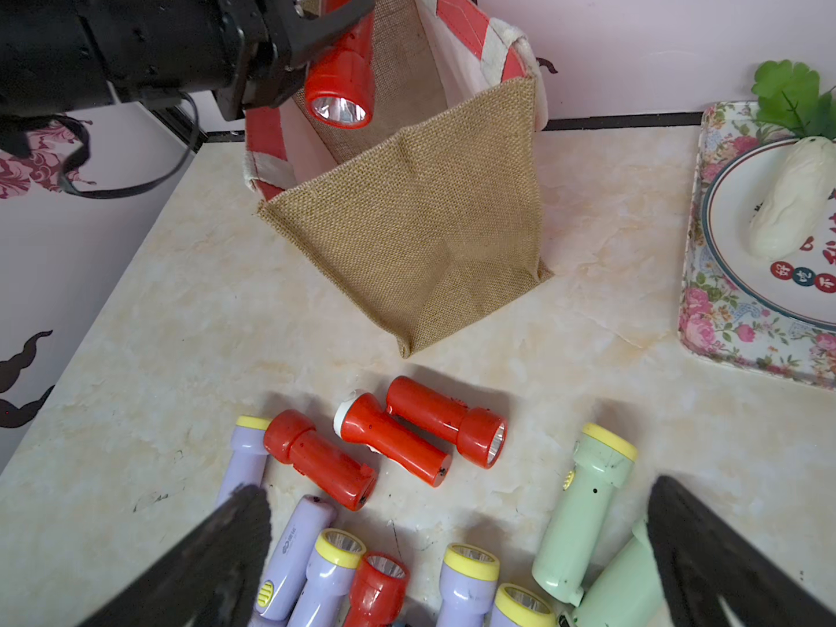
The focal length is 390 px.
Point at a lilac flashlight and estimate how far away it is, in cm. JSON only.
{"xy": [470, 567], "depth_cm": 30.4}
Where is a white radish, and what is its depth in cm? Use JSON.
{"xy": [782, 225], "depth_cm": 34.7}
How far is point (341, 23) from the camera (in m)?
0.245
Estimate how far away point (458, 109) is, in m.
0.242
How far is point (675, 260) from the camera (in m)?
0.410
